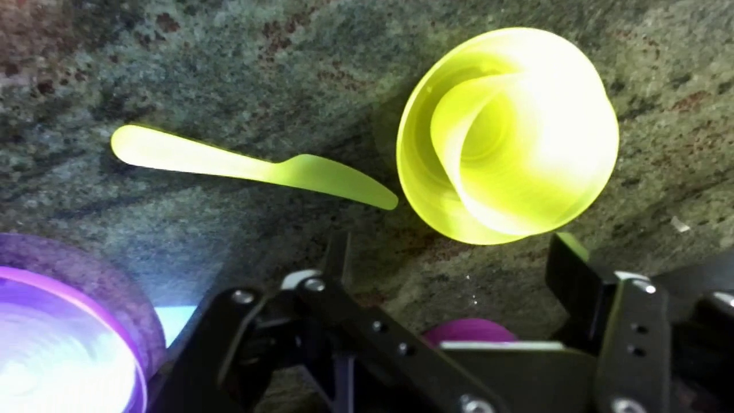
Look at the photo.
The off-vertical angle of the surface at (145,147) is 84 degrees.
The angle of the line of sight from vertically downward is 24 degrees.
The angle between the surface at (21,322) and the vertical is 87 degrees.
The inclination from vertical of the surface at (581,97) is 28 degrees.
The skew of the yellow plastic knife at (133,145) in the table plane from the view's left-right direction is 14 degrees.
